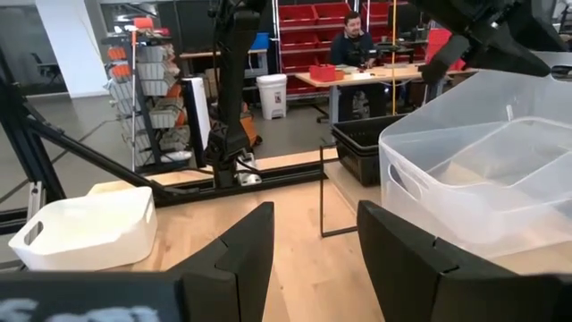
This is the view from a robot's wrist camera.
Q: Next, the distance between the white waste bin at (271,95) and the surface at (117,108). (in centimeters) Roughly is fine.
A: 185 cm
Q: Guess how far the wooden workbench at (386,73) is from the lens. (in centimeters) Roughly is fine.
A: 255 cm
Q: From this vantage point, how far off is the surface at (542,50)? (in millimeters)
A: 319 mm
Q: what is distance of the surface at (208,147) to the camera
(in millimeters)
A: 653 mm
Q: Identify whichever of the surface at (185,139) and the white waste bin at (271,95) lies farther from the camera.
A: the white waste bin at (271,95)
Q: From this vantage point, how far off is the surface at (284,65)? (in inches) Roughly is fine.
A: 157 in
